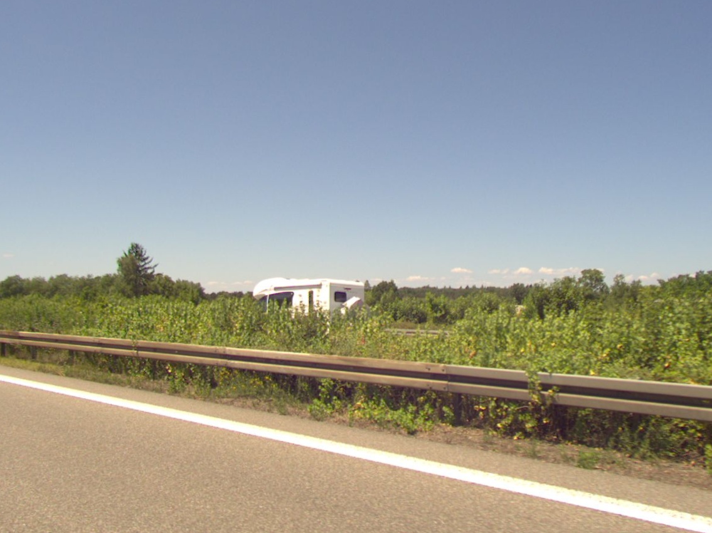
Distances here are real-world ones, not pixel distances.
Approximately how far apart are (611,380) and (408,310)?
19379mm

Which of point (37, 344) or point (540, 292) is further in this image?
point (540, 292)

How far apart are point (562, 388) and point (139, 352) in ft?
25.5

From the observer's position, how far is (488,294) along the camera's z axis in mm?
38695

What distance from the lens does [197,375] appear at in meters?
10.6

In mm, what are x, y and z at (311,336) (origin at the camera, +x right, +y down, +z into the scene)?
(-709, 1078, 9934)

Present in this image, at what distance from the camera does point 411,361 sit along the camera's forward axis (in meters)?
7.32

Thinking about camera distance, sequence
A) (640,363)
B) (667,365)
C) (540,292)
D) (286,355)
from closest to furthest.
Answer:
(667,365)
(640,363)
(286,355)
(540,292)

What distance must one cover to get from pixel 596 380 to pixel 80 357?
1188 cm

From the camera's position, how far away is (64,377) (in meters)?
11.8

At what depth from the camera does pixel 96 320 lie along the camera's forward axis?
13.4m

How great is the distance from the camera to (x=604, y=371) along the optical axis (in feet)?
19.4

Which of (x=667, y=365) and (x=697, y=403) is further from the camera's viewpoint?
(x=667, y=365)

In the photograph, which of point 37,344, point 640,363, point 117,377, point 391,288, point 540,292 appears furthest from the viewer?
point 540,292

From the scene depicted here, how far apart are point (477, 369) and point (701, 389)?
2.10 metres

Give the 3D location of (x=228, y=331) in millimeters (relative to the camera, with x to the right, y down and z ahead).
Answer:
(-2328, 1161, 11397)

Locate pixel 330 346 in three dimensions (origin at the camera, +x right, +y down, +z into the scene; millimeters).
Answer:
(-368, 1156, 9303)

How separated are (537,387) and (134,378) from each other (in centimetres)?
776

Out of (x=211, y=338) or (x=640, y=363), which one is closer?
(x=640, y=363)

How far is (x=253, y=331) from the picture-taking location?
37.3 ft

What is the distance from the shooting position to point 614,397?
5.64m

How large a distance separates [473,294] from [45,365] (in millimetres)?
28820

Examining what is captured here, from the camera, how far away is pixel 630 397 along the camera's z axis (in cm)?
557
